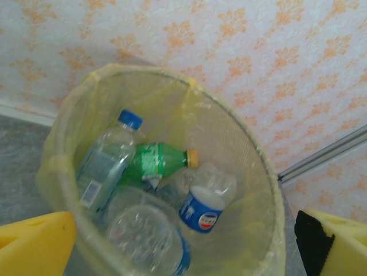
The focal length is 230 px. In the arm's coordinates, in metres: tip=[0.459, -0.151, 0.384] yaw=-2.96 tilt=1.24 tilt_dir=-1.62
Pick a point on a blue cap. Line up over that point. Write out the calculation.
Blue cap: pixel (130, 119)
Where the gripper would land: (114, 262)
Gap right in the image: about 0.006 m
Gap up in the image: about 0.190 m
Image right, in the arm's axes = (cos(yaw), sin(yaw)) = (cos(-2.96), sin(-2.96)) = (-0.984, -0.181)
Image up, in the arm's axes = (-sin(yaw), cos(yaw)) = (0.181, -0.984)
Move = gap right * image right + gap up * image up = 0.006 * (-0.984, -0.181) + 0.190 * (0.181, -0.984) = (0.028, -0.188) m
New position = tip + move = (0.459, -0.151) + (0.028, -0.188) = (0.487, -0.339) m
Distance to move = sqrt(0.028^2 + (-0.188)^2) = 0.190 m
Lined up before the move (within 0.02 m)? 0.190 >= 0.02, so no
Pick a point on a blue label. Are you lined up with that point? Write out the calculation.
Blue label: pixel (204, 208)
Where the gripper would land: (114, 262)
Gap right in the image: about 0.131 m
Gap up in the image: about 0.094 m
Image right, in the arm's axes = (cos(yaw), sin(yaw)) = (cos(-2.96), sin(-2.96)) = (-0.984, -0.181)
Image up, in the arm's axes = (-sin(yaw), cos(yaw)) = (0.181, -0.984)
Move = gap right * image right + gap up * image up = 0.131 * (-0.984, -0.181) + 0.094 * (0.181, -0.984) = (-0.112, -0.116) m
New position = tip + move = (0.459, -0.151) + (-0.112, -0.116) = (0.347, -0.267) m
Distance to move = sqrt((-0.112)^2 + (-0.116)^2) = 0.161 m
Lined up (within 0.02 m)? 0.161 >= 0.02, so no
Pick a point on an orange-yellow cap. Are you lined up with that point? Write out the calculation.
Orange-yellow cap: pixel (192, 158)
Where the gripper would land: (114, 262)
Gap right in the image: about 0.128 m
Gap up in the image: about 0.187 m
Image right, in the arm's axes = (cos(yaw), sin(yaw)) = (cos(-2.96), sin(-2.96)) = (-0.984, -0.181)
Image up, in the arm's axes = (-sin(yaw), cos(yaw)) = (0.181, -0.984)
Move = gap right * image right + gap up * image up = 0.128 * (-0.984, -0.181) + 0.187 * (0.181, -0.984) = (-0.092, -0.207) m
New position = tip + move = (0.459, -0.151) + (-0.092, -0.207) = (0.367, -0.358) m
Distance to move = sqrt((-0.092)^2 + (-0.207)^2) = 0.227 m
Lined up (within 0.02 m)? 0.227 >= 0.02, so no
